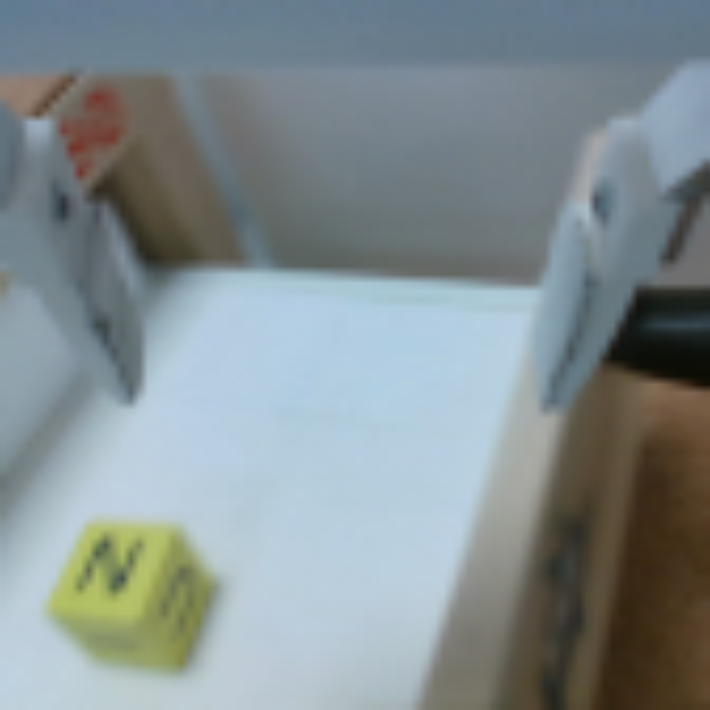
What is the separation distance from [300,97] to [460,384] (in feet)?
0.68

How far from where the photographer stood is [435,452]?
0.33m

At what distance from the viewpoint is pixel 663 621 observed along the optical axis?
0.34 metres

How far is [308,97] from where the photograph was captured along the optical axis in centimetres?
47.7

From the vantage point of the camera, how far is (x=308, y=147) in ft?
1.64

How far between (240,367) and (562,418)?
0.17 m

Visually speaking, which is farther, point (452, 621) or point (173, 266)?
point (173, 266)

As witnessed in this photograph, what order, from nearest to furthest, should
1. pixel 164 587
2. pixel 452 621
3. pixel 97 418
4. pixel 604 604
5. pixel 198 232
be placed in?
pixel 452 621 < pixel 164 587 < pixel 604 604 < pixel 97 418 < pixel 198 232

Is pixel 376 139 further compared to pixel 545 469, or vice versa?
pixel 376 139

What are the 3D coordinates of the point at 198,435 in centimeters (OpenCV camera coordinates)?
(-6.7, 3.2, 36.4)

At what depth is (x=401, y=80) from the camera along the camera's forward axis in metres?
0.46

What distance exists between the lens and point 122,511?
0.34 metres

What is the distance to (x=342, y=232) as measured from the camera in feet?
1.75

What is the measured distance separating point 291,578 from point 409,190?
0.865 feet

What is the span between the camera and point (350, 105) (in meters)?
0.47

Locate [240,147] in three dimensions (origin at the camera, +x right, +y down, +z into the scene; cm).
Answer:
(-7.0, -12.0, 51.1)

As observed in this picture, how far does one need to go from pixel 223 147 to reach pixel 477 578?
14.00 inches

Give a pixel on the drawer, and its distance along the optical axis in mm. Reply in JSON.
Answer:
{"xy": [359, 486], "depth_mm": 329}
